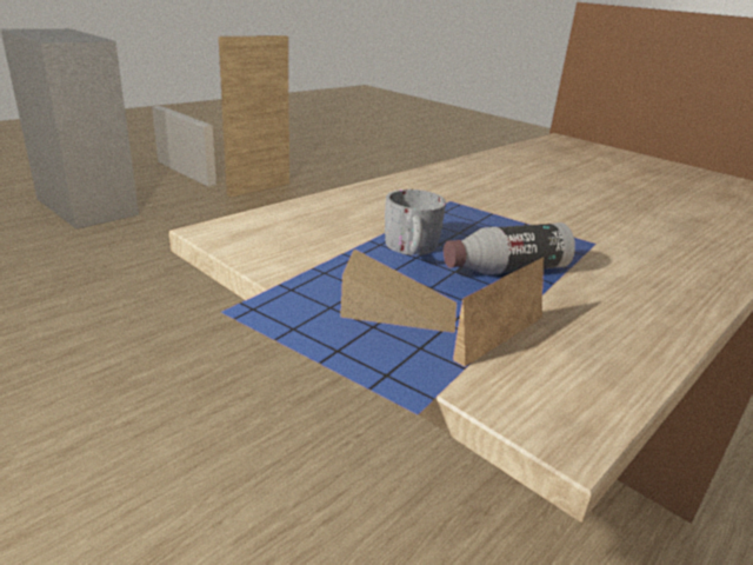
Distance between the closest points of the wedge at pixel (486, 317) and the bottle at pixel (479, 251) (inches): 3 inches
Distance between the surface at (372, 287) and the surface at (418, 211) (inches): 6 inches
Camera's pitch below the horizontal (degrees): 28 deg
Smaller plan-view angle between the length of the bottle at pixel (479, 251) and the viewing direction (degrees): 69 deg
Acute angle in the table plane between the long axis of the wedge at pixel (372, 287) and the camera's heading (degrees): 84 deg
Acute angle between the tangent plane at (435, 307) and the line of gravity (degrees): 67 deg
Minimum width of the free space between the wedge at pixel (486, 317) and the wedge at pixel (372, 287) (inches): 1 inch
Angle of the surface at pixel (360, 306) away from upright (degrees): 0 deg
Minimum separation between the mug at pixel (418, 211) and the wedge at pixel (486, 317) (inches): 5 inches
